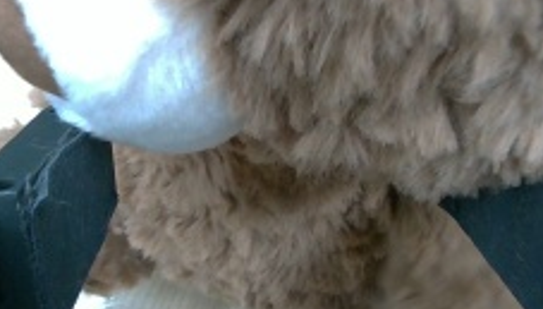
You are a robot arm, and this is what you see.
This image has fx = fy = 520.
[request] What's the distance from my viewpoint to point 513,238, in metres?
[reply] 0.091 m
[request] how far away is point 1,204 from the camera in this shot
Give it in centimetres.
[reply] 7.1 cm
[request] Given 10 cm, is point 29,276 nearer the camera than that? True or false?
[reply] true
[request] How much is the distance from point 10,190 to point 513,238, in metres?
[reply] 0.081 m
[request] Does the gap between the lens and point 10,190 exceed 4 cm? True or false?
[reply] true
